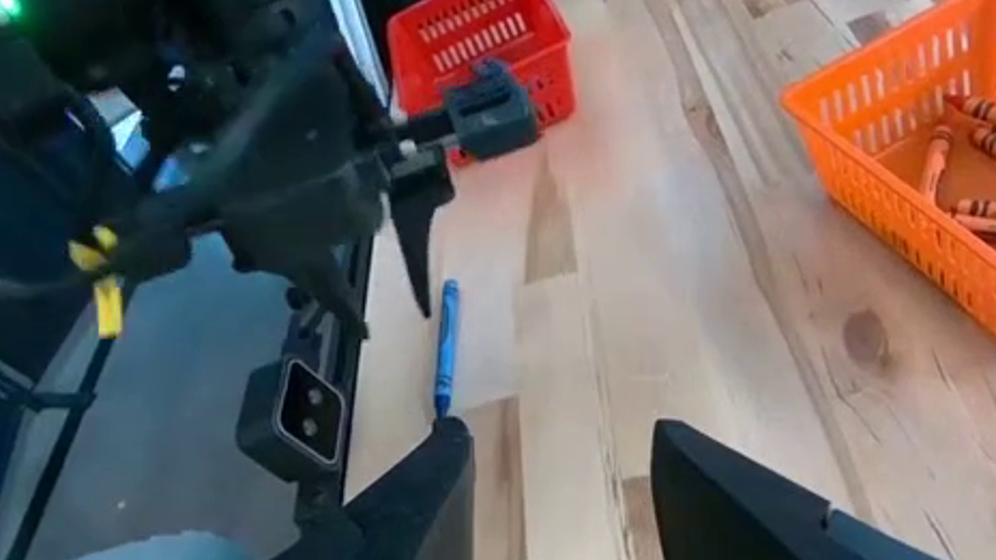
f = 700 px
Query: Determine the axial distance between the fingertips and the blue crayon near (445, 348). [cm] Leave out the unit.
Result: 24.7
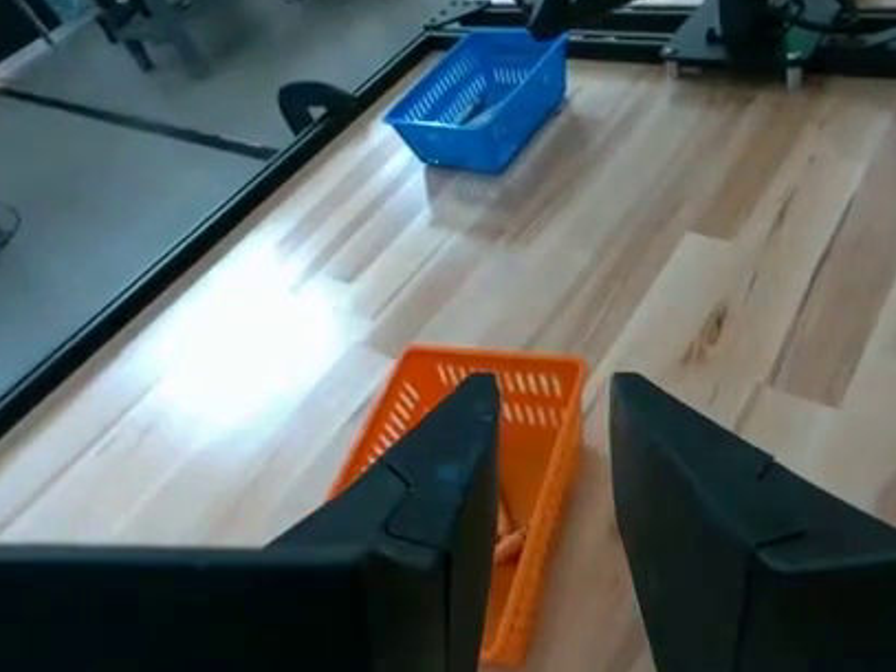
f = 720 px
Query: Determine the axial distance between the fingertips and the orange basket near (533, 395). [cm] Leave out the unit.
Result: 25.3
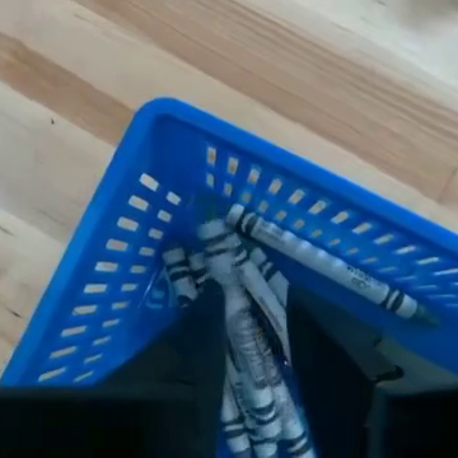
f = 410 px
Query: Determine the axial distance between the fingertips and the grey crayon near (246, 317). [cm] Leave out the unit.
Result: 3.3
